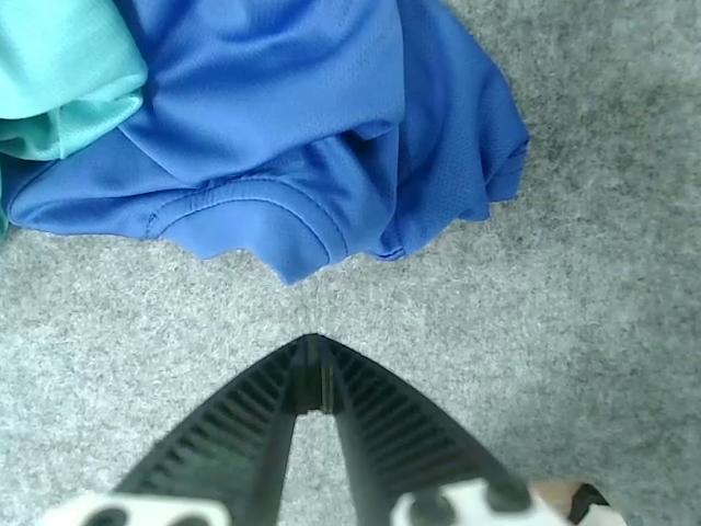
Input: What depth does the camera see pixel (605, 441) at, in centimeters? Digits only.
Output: 21
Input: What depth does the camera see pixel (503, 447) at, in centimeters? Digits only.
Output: 21
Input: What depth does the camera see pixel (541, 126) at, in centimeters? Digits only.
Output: 18
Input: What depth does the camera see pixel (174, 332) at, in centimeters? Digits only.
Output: 22
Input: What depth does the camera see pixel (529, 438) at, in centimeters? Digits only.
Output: 21
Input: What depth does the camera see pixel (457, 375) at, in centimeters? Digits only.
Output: 21
